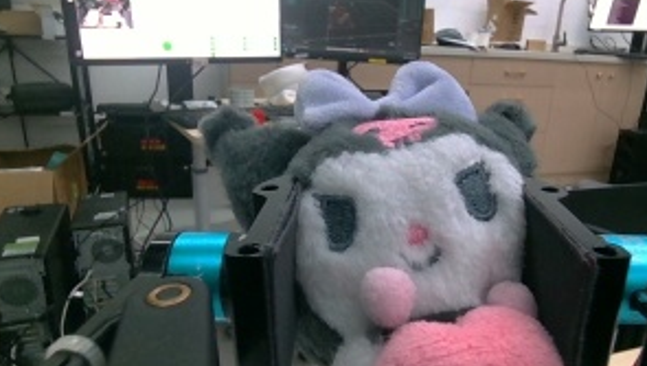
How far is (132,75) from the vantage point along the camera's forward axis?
267.5cm

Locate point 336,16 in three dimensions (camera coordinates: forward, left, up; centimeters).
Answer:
(167.2, -4.9, 58.1)

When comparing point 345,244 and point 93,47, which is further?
point 93,47

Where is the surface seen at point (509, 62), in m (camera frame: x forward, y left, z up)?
(2.607, -1.048, 0.677)

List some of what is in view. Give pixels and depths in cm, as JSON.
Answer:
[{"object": "plush toy", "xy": [404, 259], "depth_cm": 7.2}]

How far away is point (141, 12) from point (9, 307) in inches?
33.02

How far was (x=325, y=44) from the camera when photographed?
169.5cm

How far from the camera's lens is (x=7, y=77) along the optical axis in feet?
8.593

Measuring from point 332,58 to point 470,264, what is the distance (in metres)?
1.705

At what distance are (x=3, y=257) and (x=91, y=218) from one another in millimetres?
307

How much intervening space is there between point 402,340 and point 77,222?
1554 mm

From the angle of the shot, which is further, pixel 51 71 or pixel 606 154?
pixel 606 154

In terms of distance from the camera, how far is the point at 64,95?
96.74 inches

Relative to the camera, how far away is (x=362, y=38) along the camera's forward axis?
1.709m

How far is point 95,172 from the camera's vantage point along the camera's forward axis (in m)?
2.513

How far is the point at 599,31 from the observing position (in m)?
3.158

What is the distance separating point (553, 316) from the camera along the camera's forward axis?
71mm

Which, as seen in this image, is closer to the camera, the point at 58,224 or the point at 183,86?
the point at 58,224
